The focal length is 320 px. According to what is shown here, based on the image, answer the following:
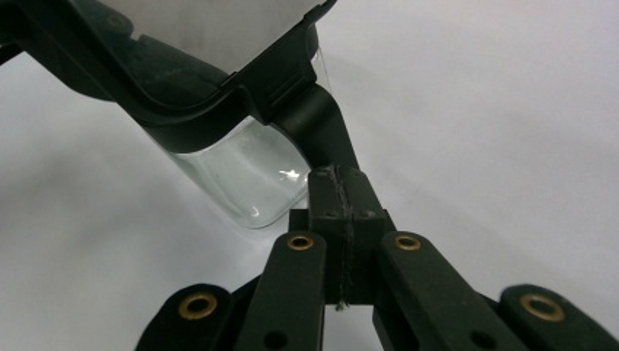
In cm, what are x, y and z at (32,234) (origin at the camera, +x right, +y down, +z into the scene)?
(-17.2, 3.7, 19.6)

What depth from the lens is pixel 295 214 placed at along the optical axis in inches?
3.40

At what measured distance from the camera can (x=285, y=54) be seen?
82mm

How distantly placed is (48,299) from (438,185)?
20.8cm

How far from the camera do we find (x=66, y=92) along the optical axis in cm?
29.2

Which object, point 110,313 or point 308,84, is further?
point 110,313

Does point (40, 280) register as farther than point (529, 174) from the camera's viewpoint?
Yes

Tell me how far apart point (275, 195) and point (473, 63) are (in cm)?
13.8

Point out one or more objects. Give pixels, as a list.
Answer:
- glass box (248, 183)

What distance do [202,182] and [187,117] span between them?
11.4cm

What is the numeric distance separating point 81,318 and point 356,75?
203 millimetres

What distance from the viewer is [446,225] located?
13.6 cm

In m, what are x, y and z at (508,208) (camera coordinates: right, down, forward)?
(0.084, 0.014, 0.133)

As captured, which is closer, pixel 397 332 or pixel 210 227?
pixel 397 332

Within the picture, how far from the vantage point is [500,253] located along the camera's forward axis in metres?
0.124

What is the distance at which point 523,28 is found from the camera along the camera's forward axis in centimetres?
19.1

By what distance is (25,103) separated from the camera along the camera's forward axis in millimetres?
300

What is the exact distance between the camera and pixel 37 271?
0.179 meters
